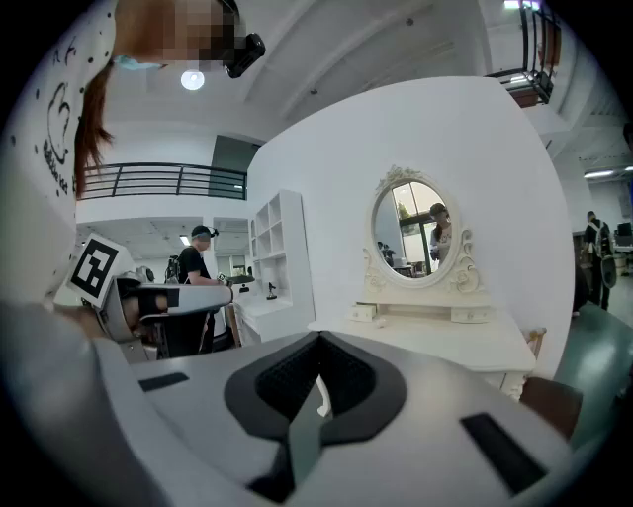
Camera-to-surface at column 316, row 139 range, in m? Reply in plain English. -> Depth: 1.30 meters.
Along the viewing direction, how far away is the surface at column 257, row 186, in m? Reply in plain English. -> The camera is 2.62 meters from the surface at column 257, row 186.
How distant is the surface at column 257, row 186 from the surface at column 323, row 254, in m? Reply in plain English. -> That's roughly 2.23 meters.
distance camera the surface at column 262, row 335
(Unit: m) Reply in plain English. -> Roughly 1.12 meters from the viewpoint.
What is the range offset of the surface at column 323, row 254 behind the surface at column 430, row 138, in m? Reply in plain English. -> Looks like 0.76 meters.
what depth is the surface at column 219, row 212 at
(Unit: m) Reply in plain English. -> I'd say 2.82 meters.
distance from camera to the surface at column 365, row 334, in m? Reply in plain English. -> The depth is 0.64 meters.
